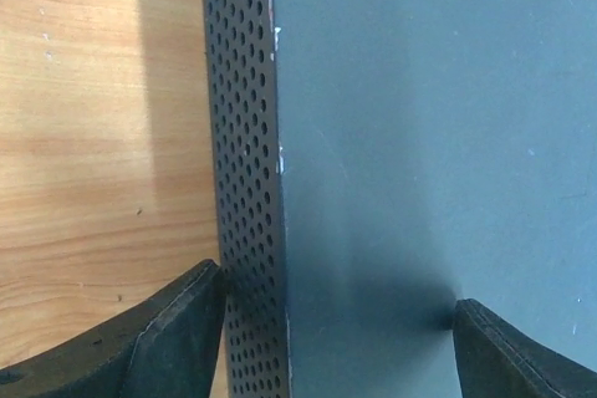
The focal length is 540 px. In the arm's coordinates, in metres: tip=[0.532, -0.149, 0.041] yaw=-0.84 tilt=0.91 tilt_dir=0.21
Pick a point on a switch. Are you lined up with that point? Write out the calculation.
Switch: pixel (554, 116)
Where the gripper would land, going straight down: (342, 299)
Offset right in the picture ~ 0.062 m
Offset up in the picture ~ 0.054 m
Picture right, in the arm's axes = (cos(yaw), sin(yaw)) = (cos(-0.84), sin(-0.84)) = (0.667, -0.745)
Picture up, in the arm's axes = (-sin(yaw), cos(yaw)) = (0.745, 0.667)
Move = offset right * picture right + offset up * picture up = 0.062 * (0.667, -0.745) + 0.054 * (0.745, 0.667) = (0.082, -0.010) m
Goal = tip + move = (0.532, -0.149) + (0.082, -0.010) = (0.614, -0.159) m
Length of the move = sqrt(0.082**2 + (-0.010)**2) = 0.083 m
Lined up (within 0.02 m)? 0.083 >= 0.02, so no
